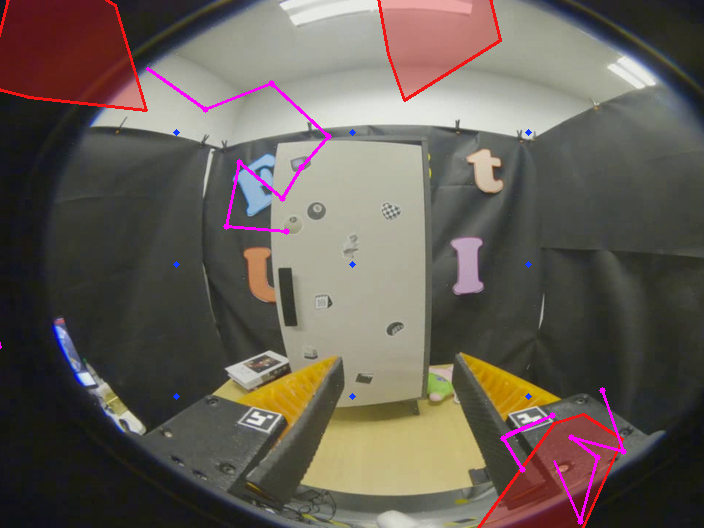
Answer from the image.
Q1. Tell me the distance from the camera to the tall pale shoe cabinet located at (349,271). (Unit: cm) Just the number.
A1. 56.7

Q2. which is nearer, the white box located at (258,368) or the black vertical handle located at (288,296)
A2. black vertical handle

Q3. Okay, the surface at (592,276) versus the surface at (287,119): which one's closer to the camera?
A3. surface at (592,276)

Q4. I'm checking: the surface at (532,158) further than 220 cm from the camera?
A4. no

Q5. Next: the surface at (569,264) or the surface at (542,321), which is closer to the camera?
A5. surface at (569,264)

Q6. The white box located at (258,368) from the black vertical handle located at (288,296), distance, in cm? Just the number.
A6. 50.7

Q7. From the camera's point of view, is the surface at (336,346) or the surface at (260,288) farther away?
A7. surface at (260,288)

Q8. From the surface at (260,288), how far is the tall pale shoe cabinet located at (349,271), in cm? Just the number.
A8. 74.4

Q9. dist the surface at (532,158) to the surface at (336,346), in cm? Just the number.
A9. 142.0

